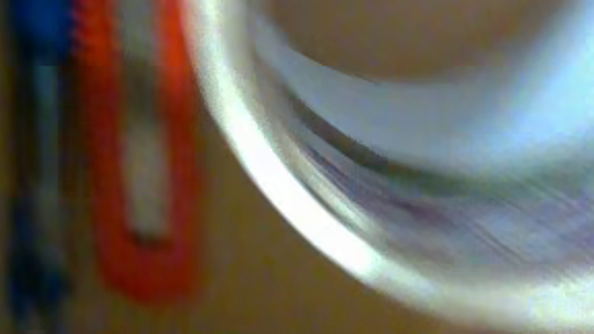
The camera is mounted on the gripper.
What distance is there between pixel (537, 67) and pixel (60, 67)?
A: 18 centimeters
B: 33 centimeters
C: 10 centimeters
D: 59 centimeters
C: 10 centimeters
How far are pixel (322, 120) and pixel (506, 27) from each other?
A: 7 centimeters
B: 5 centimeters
B: 5 centimeters
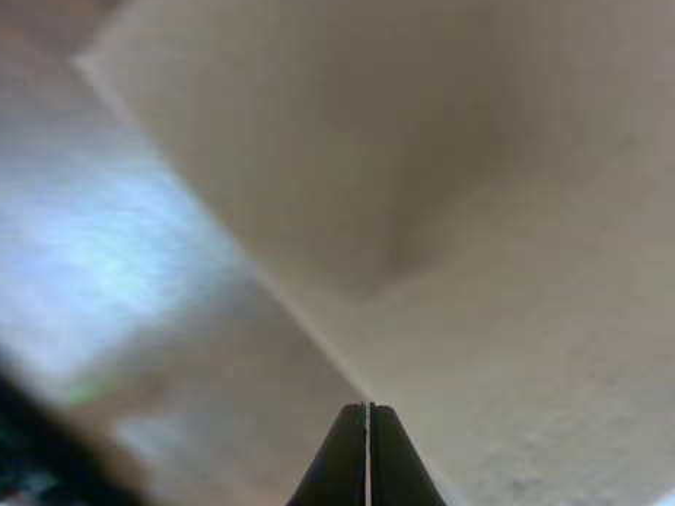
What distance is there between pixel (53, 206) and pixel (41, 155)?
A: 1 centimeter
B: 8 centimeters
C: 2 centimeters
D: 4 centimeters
D: 4 centimeters
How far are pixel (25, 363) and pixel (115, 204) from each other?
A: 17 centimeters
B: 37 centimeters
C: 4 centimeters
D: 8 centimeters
A: 17 centimeters
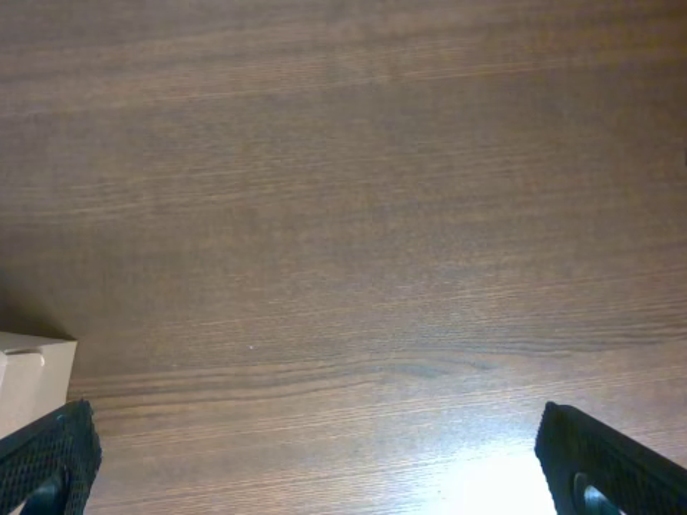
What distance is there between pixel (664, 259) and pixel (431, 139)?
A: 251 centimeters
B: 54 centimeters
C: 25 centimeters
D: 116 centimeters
C: 25 centimeters
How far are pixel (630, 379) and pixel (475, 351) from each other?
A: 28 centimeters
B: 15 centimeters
B: 15 centimeters
